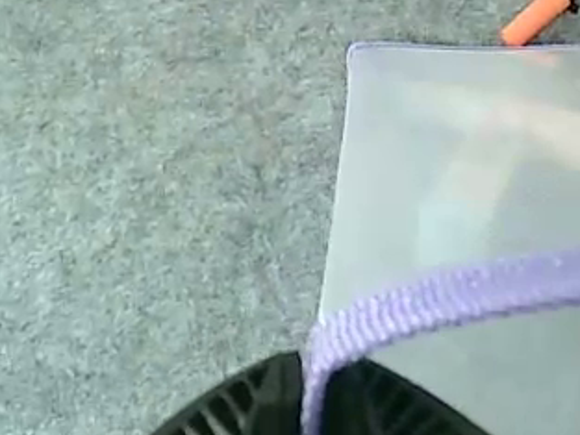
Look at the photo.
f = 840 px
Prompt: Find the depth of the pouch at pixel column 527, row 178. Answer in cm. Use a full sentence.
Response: The depth of the pouch at pixel column 527, row 178 is 24.6 centimetres.

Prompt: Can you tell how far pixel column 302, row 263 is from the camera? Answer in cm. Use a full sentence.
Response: The range from the camera to pixel column 302, row 263 is 26.7 centimetres.

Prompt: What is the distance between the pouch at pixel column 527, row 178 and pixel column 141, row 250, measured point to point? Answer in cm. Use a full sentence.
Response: The 3D distance between the pouch at pixel column 527, row 178 and pixel column 141, row 250 comes to 12.4 centimetres.

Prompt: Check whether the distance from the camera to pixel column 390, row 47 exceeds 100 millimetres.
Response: yes

